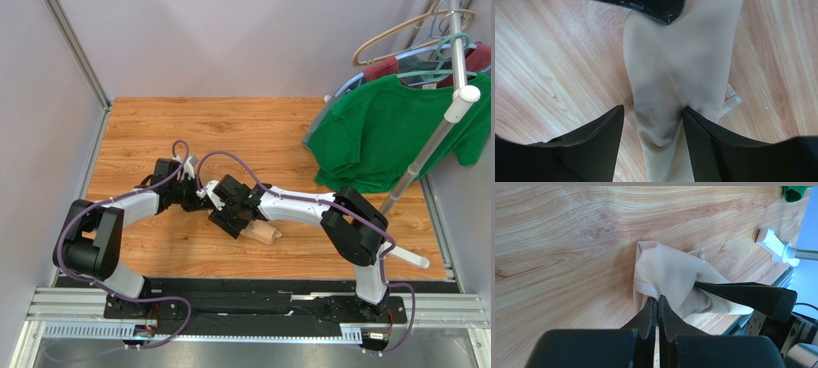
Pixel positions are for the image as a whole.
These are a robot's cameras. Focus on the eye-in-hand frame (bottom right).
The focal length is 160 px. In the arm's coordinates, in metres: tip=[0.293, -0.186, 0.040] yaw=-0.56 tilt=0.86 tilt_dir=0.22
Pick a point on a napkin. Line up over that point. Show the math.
Napkin: at (669, 270)
Going straight down, the gripper lands at: (637, 288)
Offset right in the picture: about 0.029 m
Offset up in the picture: about 0.020 m
Picture right, in the arm's axes = (cos(yaw), sin(yaw)) = (cos(-0.56), sin(-0.56)) = (0.847, -0.531)
Picture up, in the arm's axes = (-sin(yaw), cos(yaw)) = (0.531, 0.847)
Move = offset right * picture right + offset up * picture up = 0.029 * (0.847, -0.531) + 0.020 * (0.531, 0.847) = (0.035, 0.002) m
Target = tip + move = (0.293, -0.186) + (0.035, 0.002) = (0.328, -0.184) m
Length of the move = sqrt(0.035^2 + 0.002^2) = 0.035 m
Lined up already (within 0.02 m)? 0.035 >= 0.02, so no
